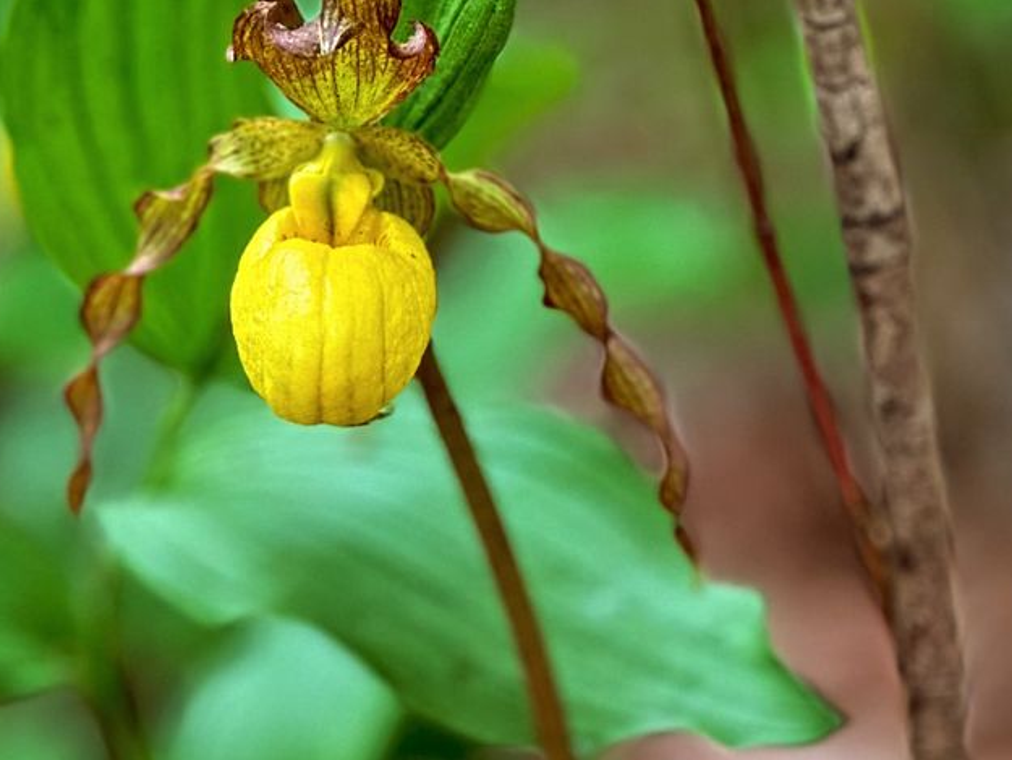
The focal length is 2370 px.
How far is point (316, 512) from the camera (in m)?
0.347
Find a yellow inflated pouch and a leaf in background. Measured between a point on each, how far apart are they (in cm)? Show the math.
Yellow inflated pouch: pixel (332, 295), depth ≈ 25.5 cm
Leaf in background: pixel (436, 585), depth ≈ 33.5 cm
Gap across the image ≈ 4.0 cm
Depth gap = 33.5 - 25.5 = 8.0 cm
Distance = sqrt(gap across the image^2 + depth gap^2) = sqrt(4.0^2 + 8.0^2) = 8.9 cm
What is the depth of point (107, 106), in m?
0.311
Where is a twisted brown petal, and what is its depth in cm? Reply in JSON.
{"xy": [591, 320], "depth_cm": 28.0}
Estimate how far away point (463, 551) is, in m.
0.341
